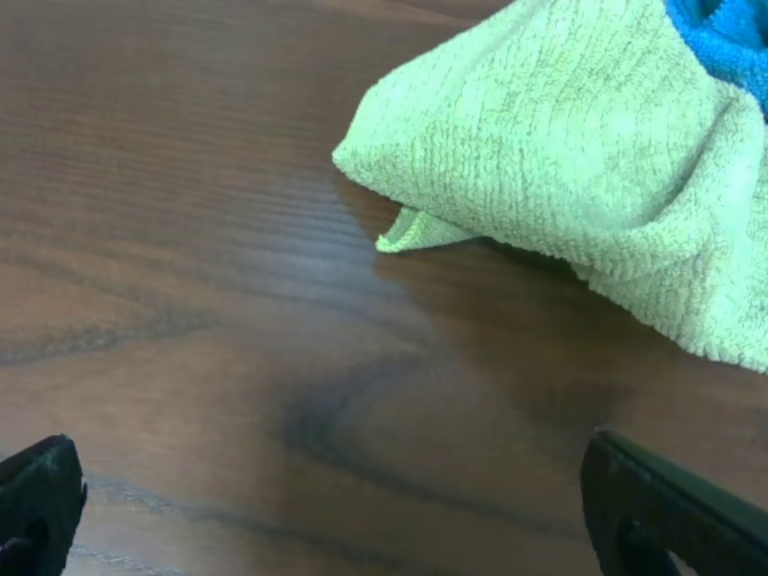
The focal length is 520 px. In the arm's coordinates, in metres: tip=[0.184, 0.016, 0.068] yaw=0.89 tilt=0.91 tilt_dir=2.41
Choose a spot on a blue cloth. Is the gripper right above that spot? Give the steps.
Blue cloth: pixel (764, 42)
Spot straight below the gripper: (305, 509)
Gap right in the image ~ 0.210 m
Gap up in the image ~ 0.203 m
Image right, in the arm's axes = (cos(yaw), sin(yaw)) = (cos(0.89), sin(0.89)) = (0.629, 0.777)
Image up, in the arm's axes = (-sin(yaw), cos(yaw)) = (-0.777, 0.629)
Move = gap right * image right + gap up * image up = 0.210 * (0.629, 0.777) + 0.203 * (-0.777, 0.629) = (-0.026, 0.291) m
Goal = tip + move = (0.184, 0.016) + (-0.026, 0.291) = (0.158, 0.307) m
Length of the move = sqrt((-0.026)**2 + 0.291**2) = 0.292 m
Lined up (within 0.02 m)? 0.292 >= 0.02, so no
